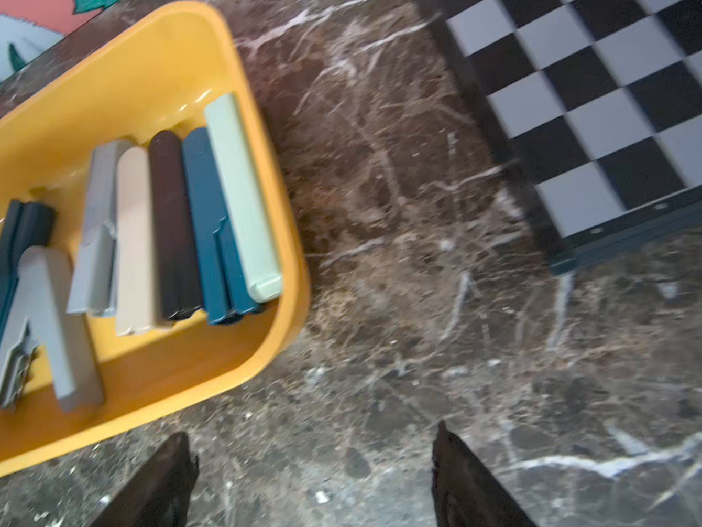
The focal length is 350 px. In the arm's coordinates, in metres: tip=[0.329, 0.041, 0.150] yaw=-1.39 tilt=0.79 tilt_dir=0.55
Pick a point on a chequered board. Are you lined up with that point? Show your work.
Chequered board: at (650, 103)
Spot straight below the gripper: (385, 390)
Gap right in the picture ≈ 0.141 m
Gap up in the picture ≈ 0.134 m
Picture right, in the arm's axes = (cos(yaw), sin(yaw)) = (cos(-1.39), sin(-1.39)) = (0.180, -0.984)
Picture up, in the arm's axes = (-sin(yaw), cos(yaw)) = (0.984, 0.180)
Move = gap right × picture right + gap up × picture up = 0.141 × (0.180, -0.984) + 0.134 × (0.984, 0.180) = (0.157, -0.115) m
Target = tip + move = (0.329, 0.041) + (0.157, -0.115) = (0.486, -0.074) m
Distance to move = √(0.157² + (-0.115)²) = 0.195 m
Lined up (within 0.02 m)? 0.195 ≥ 0.02, so no
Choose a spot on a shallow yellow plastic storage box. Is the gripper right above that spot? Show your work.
Shallow yellow plastic storage box: at (143, 87)
Spot straight below the gripper: (385, 390)
Gap right in the picture ≈ -0.181 m
Gap up in the picture ≈ 0.218 m
Picture right, in the arm's axes = (cos(yaw), sin(yaw)) = (cos(-1.39), sin(-1.39)) = (0.180, -0.984)
Picture up, in the arm's axes = (-sin(yaw), cos(yaw)) = (0.984, 0.180)
Move = gap right × picture right + gap up × picture up = -0.181 × (0.180, -0.984) + 0.218 × (0.984, 0.180) = (0.182, 0.217) m
Target = tip + move = (0.329, 0.041) + (0.182, 0.217) = (0.511, 0.258) m
Distance to move = √(0.182² + 0.217²) = 0.283 m
Lined up (within 0.02 m)? 0.283 ≥ 0.02, so no
